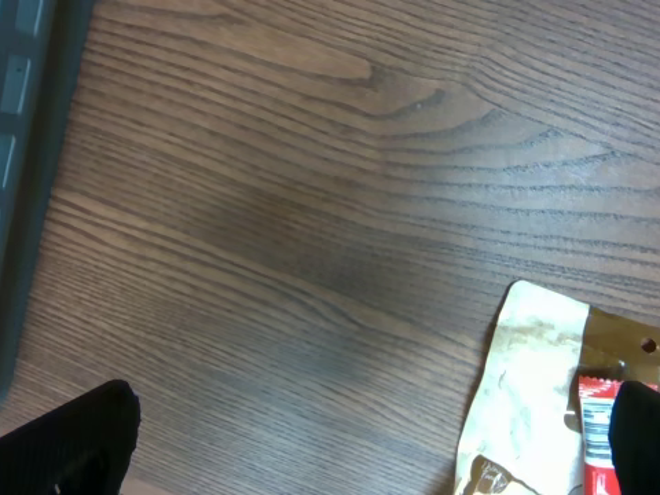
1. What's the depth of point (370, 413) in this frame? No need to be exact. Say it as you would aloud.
Two hundred fifty-nine millimetres.
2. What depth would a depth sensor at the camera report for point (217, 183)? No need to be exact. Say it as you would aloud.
Two hundred fifty-six millimetres.
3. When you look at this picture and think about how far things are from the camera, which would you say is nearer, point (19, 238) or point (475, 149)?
Point (475, 149).
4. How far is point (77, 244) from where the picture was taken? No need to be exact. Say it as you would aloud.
Two hundred seventy-six millimetres.
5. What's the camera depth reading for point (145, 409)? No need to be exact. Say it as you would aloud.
Two hundred eighty-four millimetres.
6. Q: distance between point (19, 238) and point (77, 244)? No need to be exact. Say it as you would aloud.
Thirty-two millimetres.
